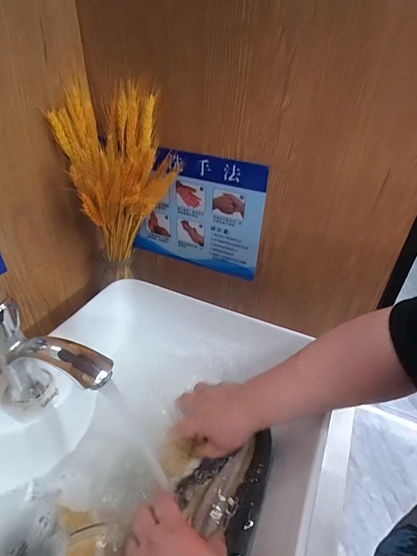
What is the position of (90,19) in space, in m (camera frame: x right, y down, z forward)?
(-0.162, -0.354, 0.456)

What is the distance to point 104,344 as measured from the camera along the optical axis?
52.6cm

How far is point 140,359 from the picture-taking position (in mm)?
528

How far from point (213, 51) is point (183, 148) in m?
0.129

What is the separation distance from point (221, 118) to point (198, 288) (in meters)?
0.304

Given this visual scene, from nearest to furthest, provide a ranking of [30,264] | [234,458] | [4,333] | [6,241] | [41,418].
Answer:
1. [4,333]
2. [41,418]
3. [234,458]
4. [6,241]
5. [30,264]

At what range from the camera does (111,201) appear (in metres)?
0.462

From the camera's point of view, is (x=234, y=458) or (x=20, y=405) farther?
(x=234, y=458)

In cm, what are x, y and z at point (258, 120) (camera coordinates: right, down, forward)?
(6.5, -20.5, 43.1)

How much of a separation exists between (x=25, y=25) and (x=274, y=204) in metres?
0.382

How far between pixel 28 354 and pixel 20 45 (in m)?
0.368

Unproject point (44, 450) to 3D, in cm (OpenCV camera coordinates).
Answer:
(-18.7, 19.7, 37.9)

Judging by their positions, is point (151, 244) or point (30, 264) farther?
point (151, 244)

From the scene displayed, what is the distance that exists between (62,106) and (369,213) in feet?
1.448

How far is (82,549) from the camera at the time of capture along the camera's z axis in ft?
1.098

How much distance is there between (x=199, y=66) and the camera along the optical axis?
16.87 inches

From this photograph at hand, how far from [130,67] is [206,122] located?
0.130 metres

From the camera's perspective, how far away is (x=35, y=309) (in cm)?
54.1

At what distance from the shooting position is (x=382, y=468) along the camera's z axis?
4.194ft

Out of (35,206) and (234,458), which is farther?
(35,206)

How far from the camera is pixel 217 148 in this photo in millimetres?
471

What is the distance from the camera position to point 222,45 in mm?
408

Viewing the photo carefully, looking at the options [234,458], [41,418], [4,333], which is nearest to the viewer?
[4,333]
